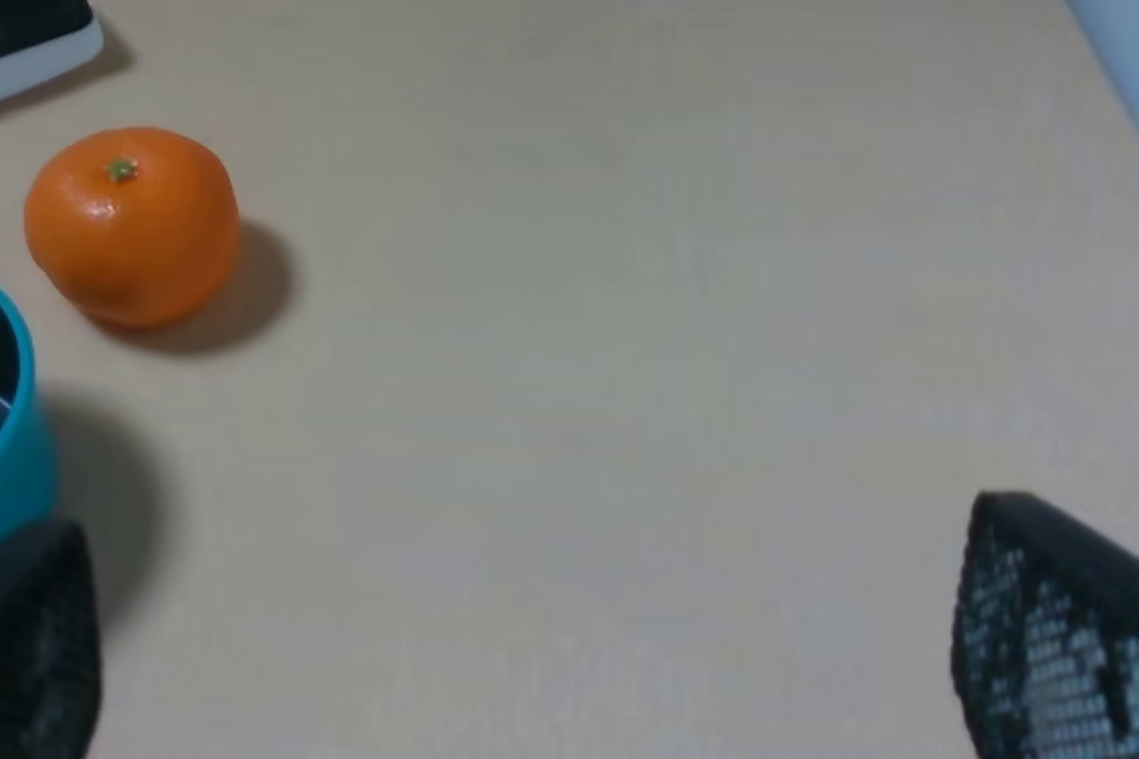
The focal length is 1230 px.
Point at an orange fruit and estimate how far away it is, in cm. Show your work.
Pixel: (132, 212)
Edge pixels: (25, 227), (239, 227)
Size in pixels = 239 - 25 = 214 px
Physical size ≈ 7.4 cm
Depth = focal length * physical size / size in pixels = 1230 * 7.4 / 214 = 42.5 cm
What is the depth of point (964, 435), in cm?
46.5
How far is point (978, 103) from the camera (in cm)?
59.6
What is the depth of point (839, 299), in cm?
50.5
